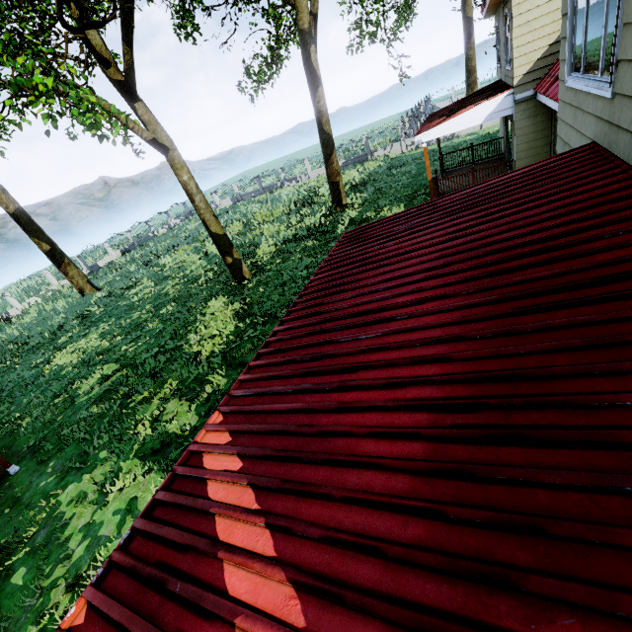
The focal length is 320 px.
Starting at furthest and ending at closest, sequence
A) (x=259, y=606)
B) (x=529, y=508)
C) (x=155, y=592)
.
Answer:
(x=155, y=592), (x=259, y=606), (x=529, y=508)

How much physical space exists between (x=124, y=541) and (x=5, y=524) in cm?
829

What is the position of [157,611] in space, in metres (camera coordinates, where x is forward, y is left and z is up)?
(1.47, 0.74, -1.37)

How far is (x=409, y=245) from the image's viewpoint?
358cm

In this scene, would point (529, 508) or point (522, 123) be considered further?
point (522, 123)

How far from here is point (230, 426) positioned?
2.34 meters

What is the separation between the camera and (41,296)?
27531 mm

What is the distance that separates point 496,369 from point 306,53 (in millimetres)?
18781

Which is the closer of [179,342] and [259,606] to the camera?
[259,606]

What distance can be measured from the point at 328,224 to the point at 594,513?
662 inches

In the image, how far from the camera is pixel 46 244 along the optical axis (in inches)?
822

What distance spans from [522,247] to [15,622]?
8.84 m

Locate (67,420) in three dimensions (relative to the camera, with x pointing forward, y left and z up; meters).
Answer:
(9.49, 7.46, -3.13)

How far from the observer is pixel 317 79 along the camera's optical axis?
51.7 ft

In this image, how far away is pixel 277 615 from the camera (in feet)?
4.03

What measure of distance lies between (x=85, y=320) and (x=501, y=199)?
71.7ft

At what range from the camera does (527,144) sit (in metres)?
10.9

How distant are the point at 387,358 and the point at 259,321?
29.6 feet

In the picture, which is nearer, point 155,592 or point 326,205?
point 155,592

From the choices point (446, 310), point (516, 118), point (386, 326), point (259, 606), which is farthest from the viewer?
point (516, 118)

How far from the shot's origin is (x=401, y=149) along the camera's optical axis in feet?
94.7

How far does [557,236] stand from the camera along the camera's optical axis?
7.84ft

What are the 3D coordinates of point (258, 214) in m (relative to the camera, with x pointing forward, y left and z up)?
(25.39, 4.64, 8.13)
